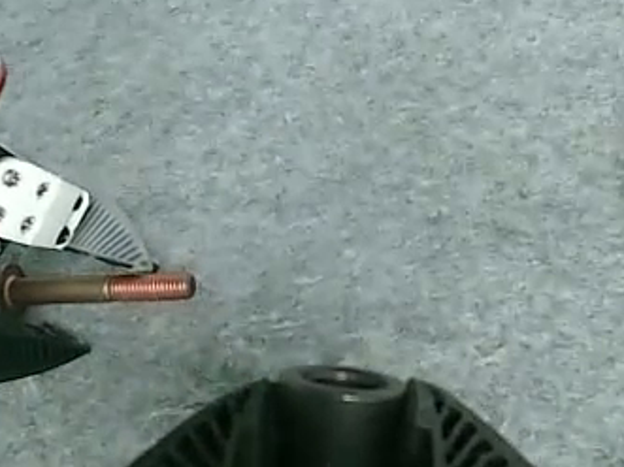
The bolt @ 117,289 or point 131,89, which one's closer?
Going with the bolt @ 117,289.
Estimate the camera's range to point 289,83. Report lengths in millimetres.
361 millimetres from the camera.
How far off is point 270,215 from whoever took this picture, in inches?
Roughly 12.3 inches.
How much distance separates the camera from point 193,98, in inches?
Roughly 14.5 inches from the viewpoint.
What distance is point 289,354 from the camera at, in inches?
About 10.7 inches from the camera.
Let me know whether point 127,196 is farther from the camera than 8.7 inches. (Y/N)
Y
